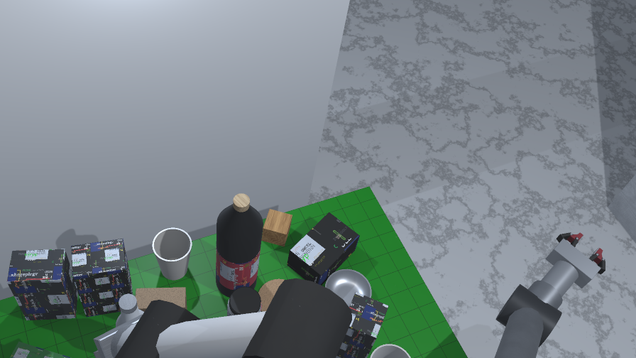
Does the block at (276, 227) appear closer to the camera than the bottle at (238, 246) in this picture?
no
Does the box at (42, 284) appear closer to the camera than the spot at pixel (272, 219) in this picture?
yes
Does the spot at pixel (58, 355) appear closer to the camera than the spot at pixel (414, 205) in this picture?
yes
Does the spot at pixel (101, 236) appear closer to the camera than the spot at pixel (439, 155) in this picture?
yes
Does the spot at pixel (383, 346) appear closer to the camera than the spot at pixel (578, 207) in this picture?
yes
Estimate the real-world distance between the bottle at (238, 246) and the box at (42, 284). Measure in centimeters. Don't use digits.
thirty-six centimetres
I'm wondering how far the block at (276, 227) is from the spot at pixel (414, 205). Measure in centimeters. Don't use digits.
one hundred five centimetres
